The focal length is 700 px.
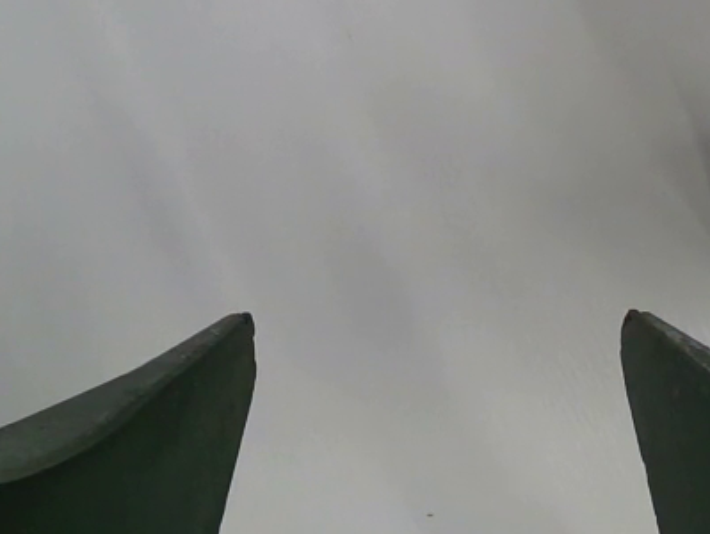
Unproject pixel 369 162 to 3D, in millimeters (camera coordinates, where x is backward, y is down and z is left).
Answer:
(-383, -57, -9)

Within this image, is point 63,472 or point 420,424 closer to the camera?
point 63,472

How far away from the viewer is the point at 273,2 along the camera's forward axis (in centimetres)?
38.5

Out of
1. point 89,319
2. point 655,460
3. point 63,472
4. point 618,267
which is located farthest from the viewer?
point 89,319

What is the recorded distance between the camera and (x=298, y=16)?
1.258 ft

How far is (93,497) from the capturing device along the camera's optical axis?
0.284ft

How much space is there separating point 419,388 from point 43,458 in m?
0.322

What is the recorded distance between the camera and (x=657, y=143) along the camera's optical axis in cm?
34.9

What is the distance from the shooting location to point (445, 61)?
1.209 ft

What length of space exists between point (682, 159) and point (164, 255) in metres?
0.292

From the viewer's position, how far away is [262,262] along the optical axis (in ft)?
1.320

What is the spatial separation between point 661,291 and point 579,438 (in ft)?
0.306

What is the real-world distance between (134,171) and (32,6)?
0.363 ft

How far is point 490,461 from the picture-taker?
1.271ft

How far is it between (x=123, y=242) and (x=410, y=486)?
21.6 centimetres

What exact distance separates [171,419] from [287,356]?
29.8cm

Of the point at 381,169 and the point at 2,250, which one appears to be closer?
the point at 381,169

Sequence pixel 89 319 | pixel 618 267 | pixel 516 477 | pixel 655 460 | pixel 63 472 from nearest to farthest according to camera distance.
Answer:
pixel 63 472
pixel 655 460
pixel 618 267
pixel 516 477
pixel 89 319

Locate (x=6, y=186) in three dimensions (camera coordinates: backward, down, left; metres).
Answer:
(-0.430, -0.048, 0.201)

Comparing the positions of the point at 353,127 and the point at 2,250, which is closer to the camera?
the point at 353,127

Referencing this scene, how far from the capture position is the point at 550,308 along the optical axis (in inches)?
14.59

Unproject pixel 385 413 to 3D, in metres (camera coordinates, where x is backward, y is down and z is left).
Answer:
(-0.397, 0.083, -0.018)

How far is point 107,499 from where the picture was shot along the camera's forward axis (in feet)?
0.295
